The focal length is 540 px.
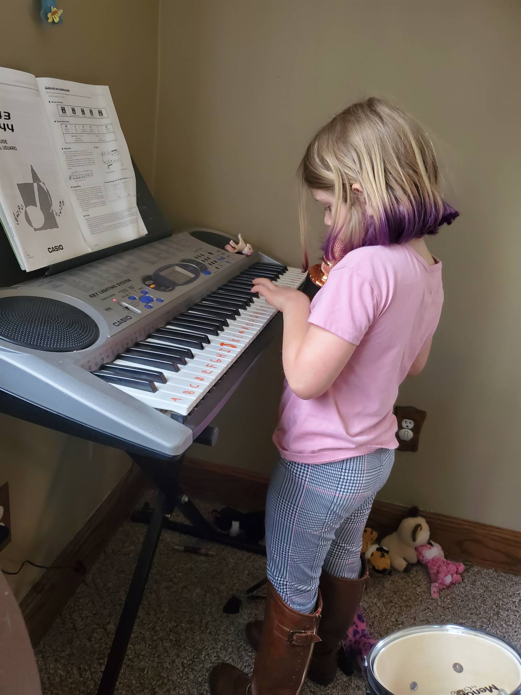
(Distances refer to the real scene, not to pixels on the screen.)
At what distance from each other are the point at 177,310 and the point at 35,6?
0.61m

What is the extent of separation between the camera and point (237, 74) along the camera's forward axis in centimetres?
145

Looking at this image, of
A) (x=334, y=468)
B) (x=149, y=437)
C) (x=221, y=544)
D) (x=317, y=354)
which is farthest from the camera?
(x=221, y=544)

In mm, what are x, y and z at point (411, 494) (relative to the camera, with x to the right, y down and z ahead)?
(476, 461, 1710)

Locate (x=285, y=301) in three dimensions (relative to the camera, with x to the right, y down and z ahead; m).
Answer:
(0.04, -0.08, 0.95)

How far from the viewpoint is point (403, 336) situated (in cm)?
85

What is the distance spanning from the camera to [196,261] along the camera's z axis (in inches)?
48.8

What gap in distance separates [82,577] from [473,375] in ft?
3.93

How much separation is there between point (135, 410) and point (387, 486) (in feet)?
4.09

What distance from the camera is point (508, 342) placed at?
1.51 meters

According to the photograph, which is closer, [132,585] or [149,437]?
[149,437]

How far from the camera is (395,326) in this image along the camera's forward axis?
2.71ft

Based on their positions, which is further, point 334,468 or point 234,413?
point 234,413

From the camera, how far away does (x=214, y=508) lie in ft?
5.93

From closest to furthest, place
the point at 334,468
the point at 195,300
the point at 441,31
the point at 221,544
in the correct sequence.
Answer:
the point at 334,468
the point at 195,300
the point at 441,31
the point at 221,544

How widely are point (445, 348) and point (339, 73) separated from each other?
2.60 ft

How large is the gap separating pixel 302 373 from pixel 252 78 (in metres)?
1.00

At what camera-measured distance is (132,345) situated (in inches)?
34.1

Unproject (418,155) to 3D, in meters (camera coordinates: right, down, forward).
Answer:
(0.23, -0.29, 0.81)

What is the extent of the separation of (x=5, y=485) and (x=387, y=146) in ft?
3.17

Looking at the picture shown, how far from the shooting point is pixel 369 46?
137 centimetres

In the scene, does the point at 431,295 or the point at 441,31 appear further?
the point at 441,31

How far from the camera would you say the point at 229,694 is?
1131 millimetres
